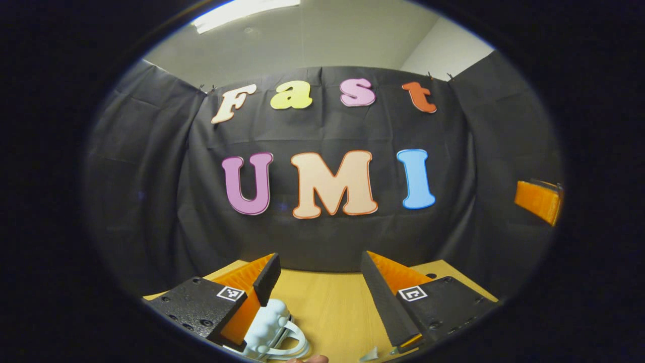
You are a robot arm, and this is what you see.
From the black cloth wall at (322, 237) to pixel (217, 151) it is 75.5 cm.
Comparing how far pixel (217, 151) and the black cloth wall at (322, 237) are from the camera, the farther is pixel (217, 151).
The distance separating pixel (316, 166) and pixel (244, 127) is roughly 48.8 cm.
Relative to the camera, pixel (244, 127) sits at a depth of 75.3 cm.
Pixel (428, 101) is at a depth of 64.6 cm.
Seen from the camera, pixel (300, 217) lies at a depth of 66.5 cm.
